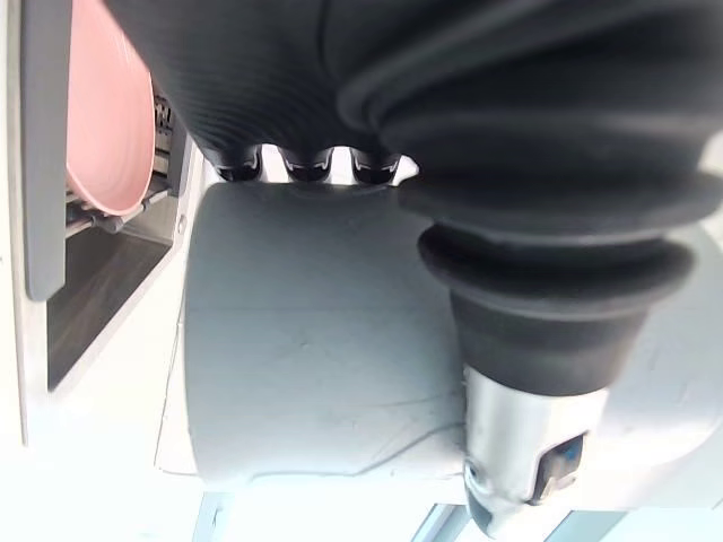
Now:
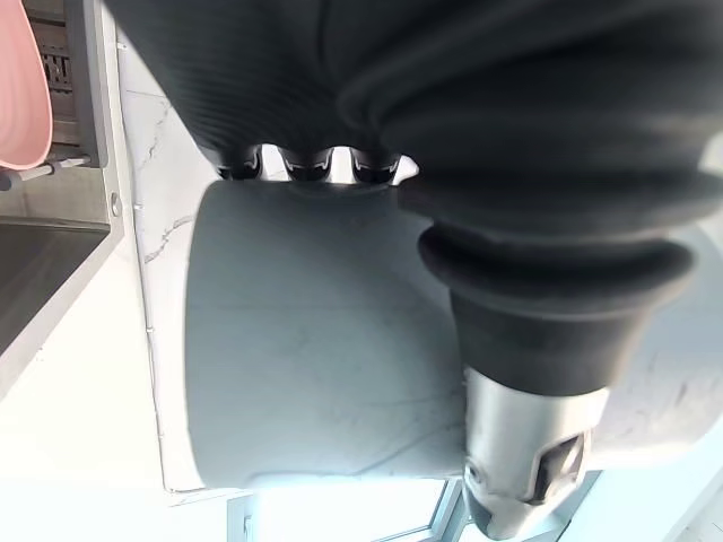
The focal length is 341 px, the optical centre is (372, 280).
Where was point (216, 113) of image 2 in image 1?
on the gripper
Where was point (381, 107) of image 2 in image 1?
on the gripper
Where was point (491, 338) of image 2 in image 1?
on the gripper
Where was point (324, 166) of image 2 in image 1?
on the gripper
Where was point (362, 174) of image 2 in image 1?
on the gripper
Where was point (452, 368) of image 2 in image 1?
moved
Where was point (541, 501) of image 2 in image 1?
on the gripper
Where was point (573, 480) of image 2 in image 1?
on the gripper
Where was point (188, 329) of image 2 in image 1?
on the gripper
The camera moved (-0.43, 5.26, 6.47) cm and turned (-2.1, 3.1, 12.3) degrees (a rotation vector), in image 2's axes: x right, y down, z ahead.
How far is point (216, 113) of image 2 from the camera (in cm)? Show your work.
Match in image 1: it moves with the camera, so can't triangulate
Depth ≈ 8.2 cm
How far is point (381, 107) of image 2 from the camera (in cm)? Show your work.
Match in image 1: it moves with the camera, so can't triangulate
Depth ≈ 6.1 cm
